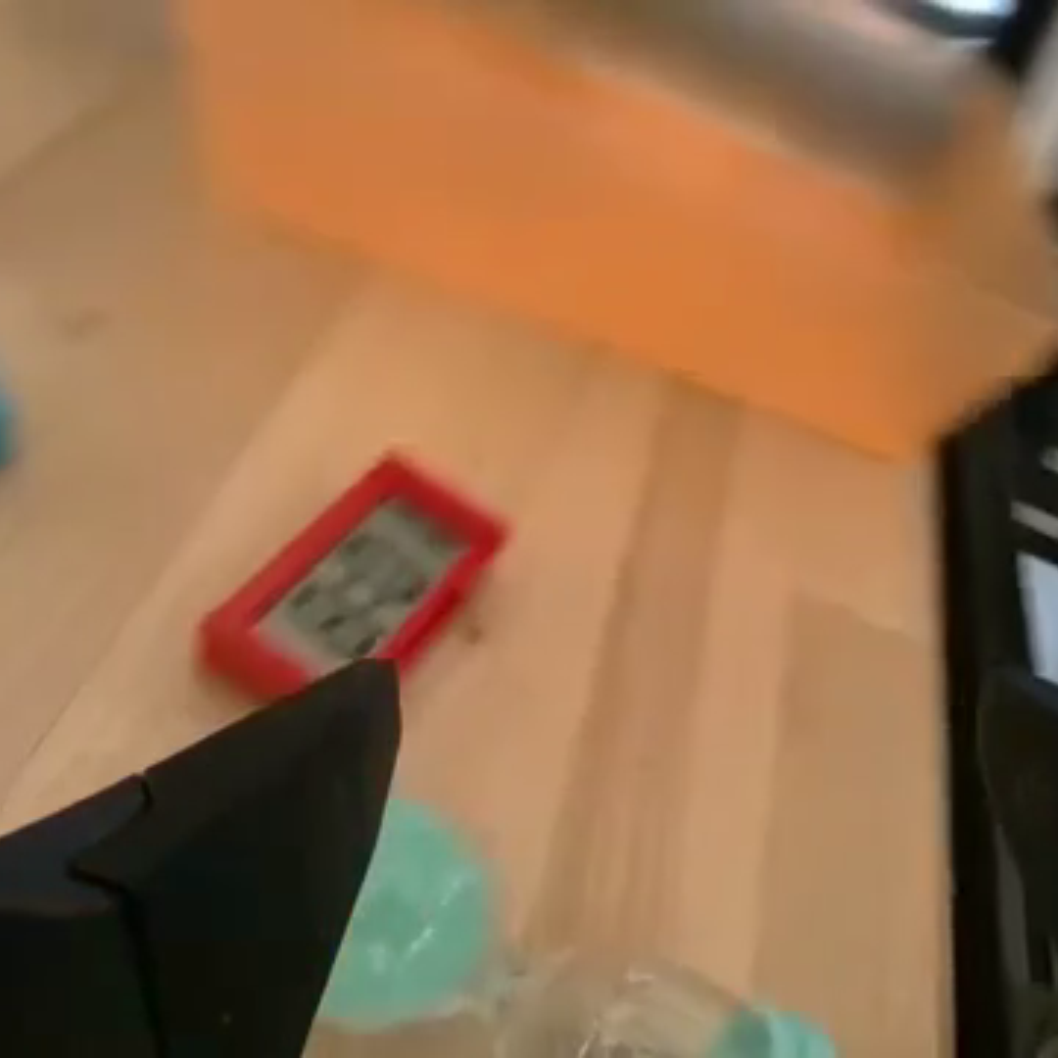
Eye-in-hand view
Where should a text box go to avoid covering the flat red rectangle, right or left?
A: left
B: right
B
Suppose a half-photo thumbnail must exclude the flat red rectangle. Which half, right or left, should it show?
A: left
B: right
B
